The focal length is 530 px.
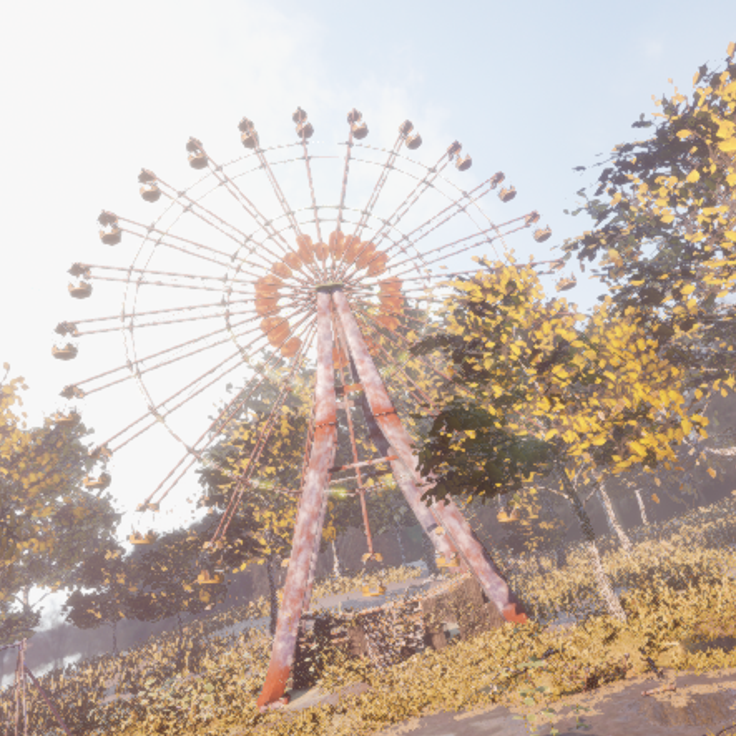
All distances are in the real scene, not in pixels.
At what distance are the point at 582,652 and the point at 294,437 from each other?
34005 millimetres

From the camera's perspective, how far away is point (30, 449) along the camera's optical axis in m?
58.4

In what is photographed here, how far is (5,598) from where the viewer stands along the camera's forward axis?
58.5m

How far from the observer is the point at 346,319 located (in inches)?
1660

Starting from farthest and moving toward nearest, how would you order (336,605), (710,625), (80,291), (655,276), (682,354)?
(336,605), (80,291), (682,354), (655,276), (710,625)

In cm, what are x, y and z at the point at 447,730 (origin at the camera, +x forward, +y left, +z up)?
(2101, -306, -1345)

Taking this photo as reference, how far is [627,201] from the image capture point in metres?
36.3

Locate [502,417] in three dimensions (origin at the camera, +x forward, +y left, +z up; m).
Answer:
(25.09, -6.41, -2.25)

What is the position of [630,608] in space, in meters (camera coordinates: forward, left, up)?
(27.66, -13.45, -12.14)

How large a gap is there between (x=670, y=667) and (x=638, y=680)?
6.05ft

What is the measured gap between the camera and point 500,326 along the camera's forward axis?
27.5m

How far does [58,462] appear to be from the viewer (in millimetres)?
62637

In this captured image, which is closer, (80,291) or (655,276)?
(655,276)

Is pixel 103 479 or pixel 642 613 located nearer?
pixel 642 613

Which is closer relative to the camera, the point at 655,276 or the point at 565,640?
the point at 565,640

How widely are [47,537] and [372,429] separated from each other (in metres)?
37.2

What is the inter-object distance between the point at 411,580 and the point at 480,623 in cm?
4418

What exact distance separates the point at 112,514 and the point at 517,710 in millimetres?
60756

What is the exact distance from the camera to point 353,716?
25306 mm

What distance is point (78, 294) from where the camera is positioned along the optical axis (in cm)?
4501

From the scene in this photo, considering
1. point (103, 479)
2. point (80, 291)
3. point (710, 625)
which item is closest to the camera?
point (710, 625)

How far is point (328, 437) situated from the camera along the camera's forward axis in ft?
124

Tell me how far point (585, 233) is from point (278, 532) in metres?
33.9
